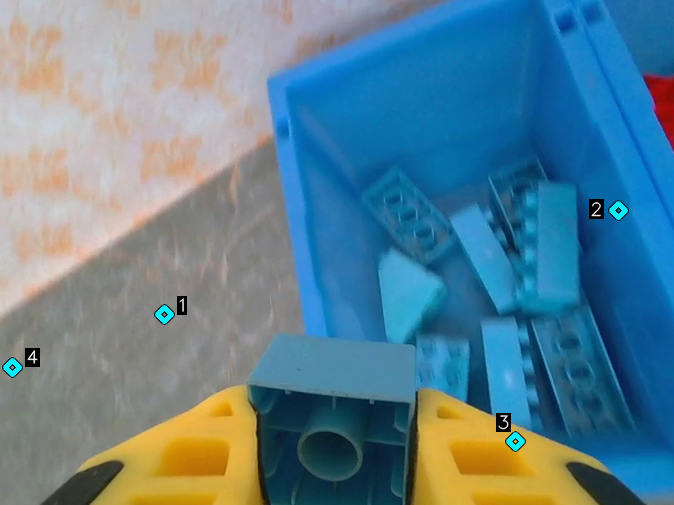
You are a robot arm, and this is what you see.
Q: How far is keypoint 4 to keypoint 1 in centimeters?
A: 18
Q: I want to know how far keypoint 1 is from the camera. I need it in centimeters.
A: 36
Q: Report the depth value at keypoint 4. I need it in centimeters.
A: 41
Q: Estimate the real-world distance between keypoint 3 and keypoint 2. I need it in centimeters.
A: 15
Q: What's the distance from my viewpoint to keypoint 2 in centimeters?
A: 18
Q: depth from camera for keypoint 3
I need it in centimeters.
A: 7
